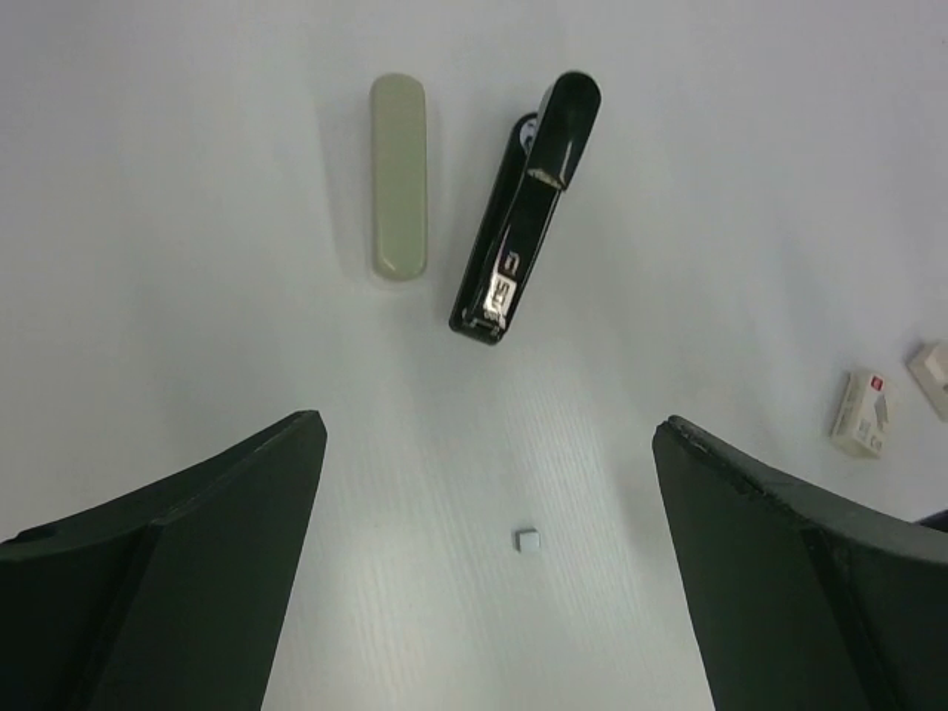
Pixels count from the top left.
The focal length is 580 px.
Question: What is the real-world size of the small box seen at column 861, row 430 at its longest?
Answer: About 59 millimetres

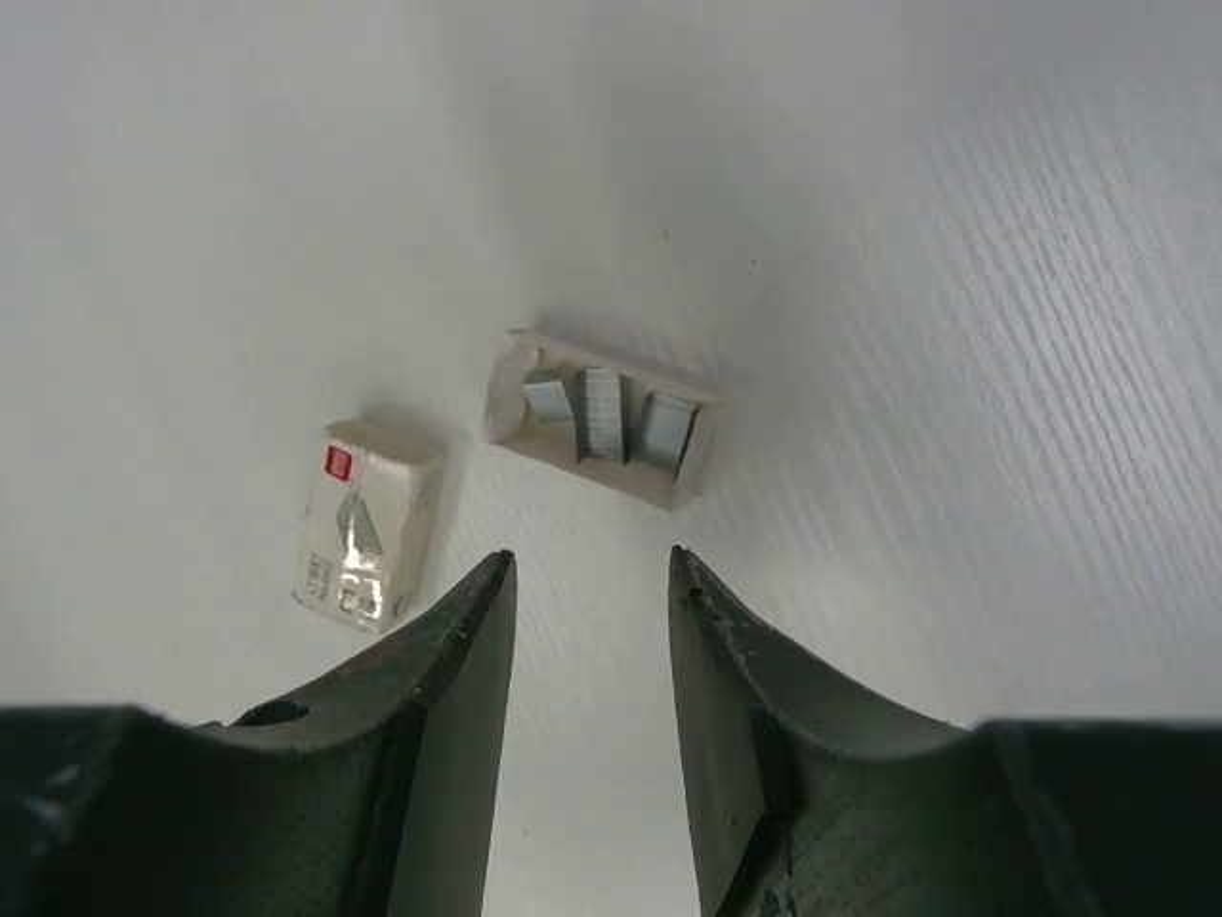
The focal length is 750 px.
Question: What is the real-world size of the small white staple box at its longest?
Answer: About 56 millimetres

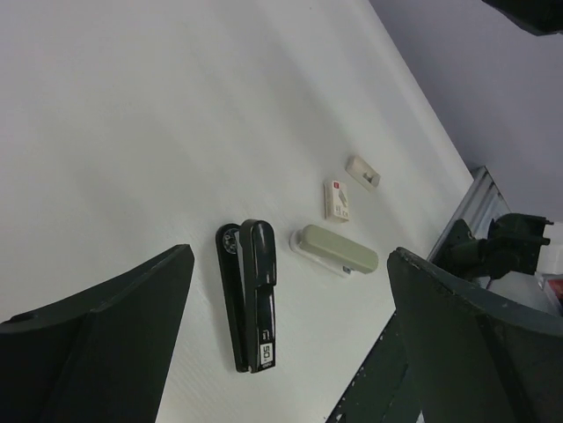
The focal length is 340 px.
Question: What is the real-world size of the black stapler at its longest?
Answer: About 139 millimetres

